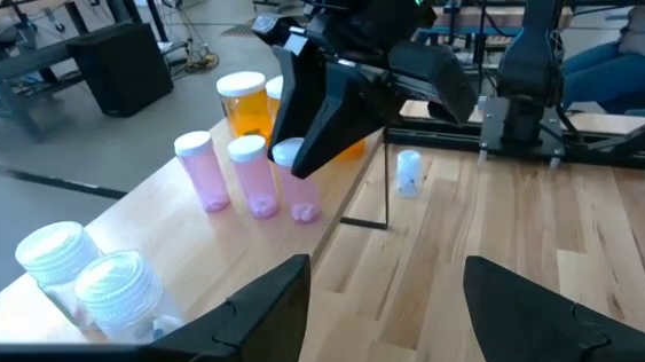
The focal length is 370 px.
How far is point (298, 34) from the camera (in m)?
0.25
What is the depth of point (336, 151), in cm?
24.6
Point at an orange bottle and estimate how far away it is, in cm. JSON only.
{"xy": [246, 109], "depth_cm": 34.9}
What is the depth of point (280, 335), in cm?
7.5
